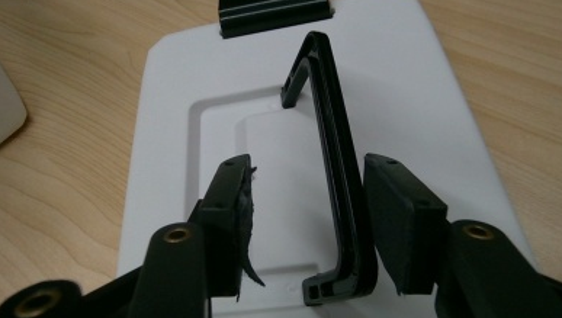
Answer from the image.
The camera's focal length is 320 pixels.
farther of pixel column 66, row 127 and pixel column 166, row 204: pixel column 66, row 127
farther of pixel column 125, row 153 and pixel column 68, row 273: pixel column 125, row 153
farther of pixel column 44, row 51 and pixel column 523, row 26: pixel column 44, row 51
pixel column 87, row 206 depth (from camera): 7.5 inches
